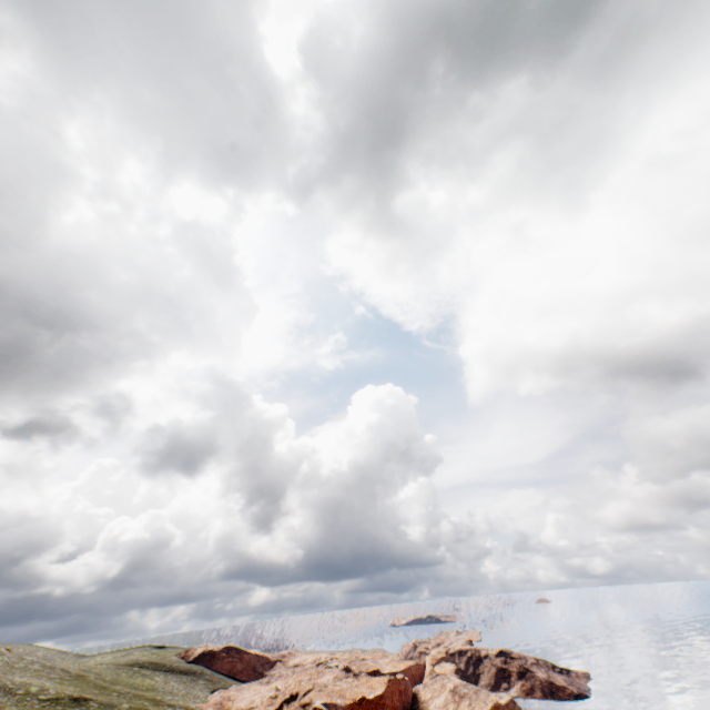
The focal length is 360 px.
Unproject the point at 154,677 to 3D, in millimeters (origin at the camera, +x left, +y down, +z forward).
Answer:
(43503, 70015, 77125)

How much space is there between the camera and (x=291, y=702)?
70.7m

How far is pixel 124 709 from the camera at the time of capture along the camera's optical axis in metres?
58.2

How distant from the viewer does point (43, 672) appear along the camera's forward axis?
62.9m

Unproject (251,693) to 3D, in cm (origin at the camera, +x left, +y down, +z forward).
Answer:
(2222, 7262, 7606)

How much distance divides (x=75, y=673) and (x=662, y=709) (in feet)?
407

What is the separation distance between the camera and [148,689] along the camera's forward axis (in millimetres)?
70562

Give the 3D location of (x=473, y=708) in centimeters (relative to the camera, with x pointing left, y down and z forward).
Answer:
(-2421, 7241, 7275)

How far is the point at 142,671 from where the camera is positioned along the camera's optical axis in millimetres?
79188

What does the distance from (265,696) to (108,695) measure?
2993 centimetres

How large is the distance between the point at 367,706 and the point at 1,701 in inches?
2299

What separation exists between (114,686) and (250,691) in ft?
88.8

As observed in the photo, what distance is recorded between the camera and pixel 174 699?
68.4 meters

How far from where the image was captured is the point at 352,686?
249ft

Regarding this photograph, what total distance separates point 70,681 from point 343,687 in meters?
51.4

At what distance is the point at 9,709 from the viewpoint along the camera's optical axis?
157 feet

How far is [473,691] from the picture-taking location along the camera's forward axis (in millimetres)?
77438
